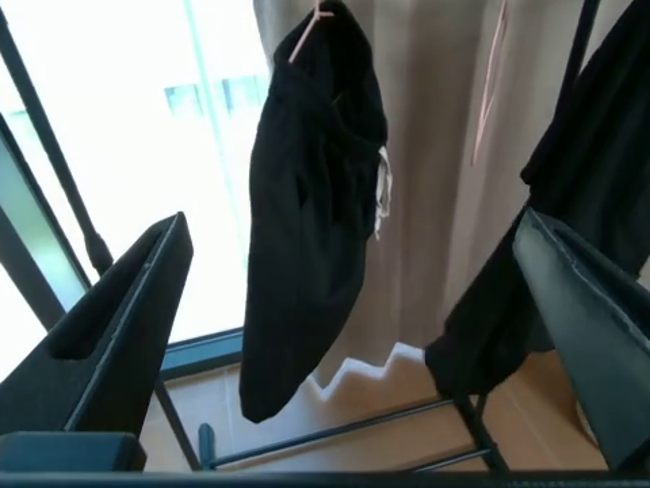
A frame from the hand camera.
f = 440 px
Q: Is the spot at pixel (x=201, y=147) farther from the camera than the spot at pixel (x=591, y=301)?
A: Yes.
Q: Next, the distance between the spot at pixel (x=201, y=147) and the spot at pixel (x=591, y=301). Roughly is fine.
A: Approximately 1011 mm.
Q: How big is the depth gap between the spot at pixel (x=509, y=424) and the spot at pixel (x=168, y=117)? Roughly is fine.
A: Approximately 297 mm.
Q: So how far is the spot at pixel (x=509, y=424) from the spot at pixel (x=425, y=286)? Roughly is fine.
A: Approximately 468 mm.
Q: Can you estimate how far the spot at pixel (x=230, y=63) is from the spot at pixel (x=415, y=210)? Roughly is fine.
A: Approximately 539 mm.
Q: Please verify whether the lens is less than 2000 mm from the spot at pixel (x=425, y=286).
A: Yes.
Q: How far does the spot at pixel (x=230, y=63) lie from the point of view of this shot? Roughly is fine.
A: Approximately 919 mm.
